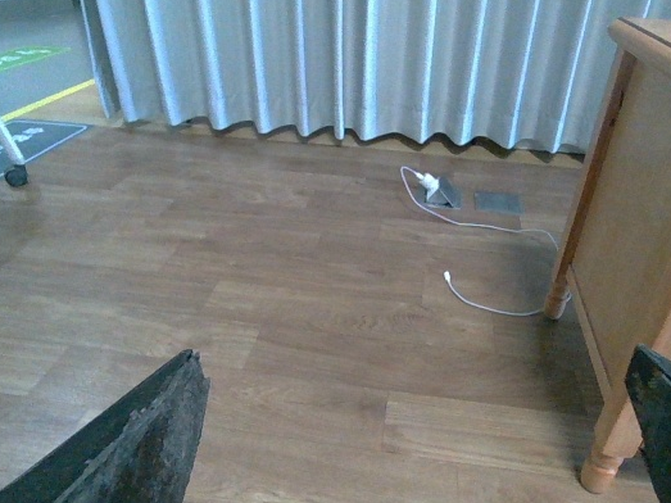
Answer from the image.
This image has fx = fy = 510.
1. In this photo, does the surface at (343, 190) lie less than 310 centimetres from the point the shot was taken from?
yes
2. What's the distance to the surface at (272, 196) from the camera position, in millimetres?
about 1401 millimetres
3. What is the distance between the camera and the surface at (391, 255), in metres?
about 1.163 metres
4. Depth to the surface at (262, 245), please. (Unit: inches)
about 46.8 inches
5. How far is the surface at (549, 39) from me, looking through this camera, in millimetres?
about 1507 millimetres
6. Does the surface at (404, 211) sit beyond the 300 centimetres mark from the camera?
no
